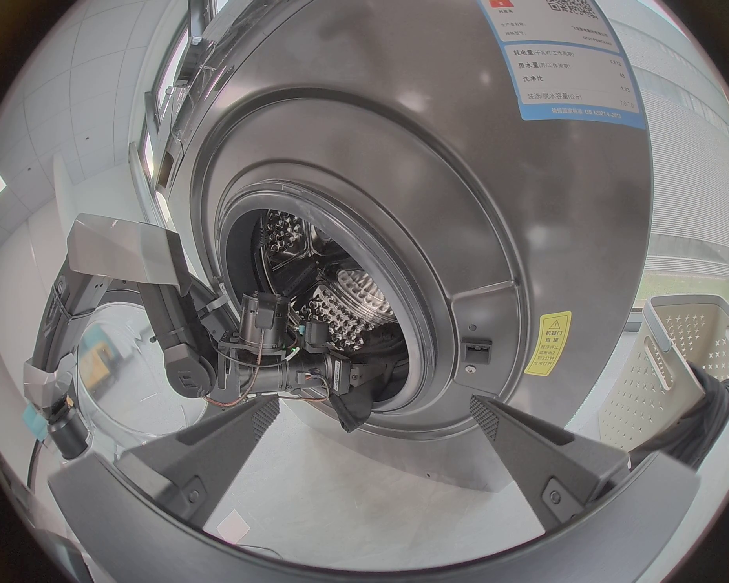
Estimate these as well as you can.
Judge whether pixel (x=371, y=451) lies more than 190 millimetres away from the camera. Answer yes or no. Yes.
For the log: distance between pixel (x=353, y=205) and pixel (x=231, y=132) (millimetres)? That's roughly 140 millimetres.
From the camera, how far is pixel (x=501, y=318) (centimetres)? Roughly 11.2 centimetres from the viewpoint.
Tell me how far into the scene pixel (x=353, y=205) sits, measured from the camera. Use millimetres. Approximately 129 millimetres.
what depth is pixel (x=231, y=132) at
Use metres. It's roughly 0.134 metres from the lens.
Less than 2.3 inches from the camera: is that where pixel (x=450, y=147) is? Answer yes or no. No.
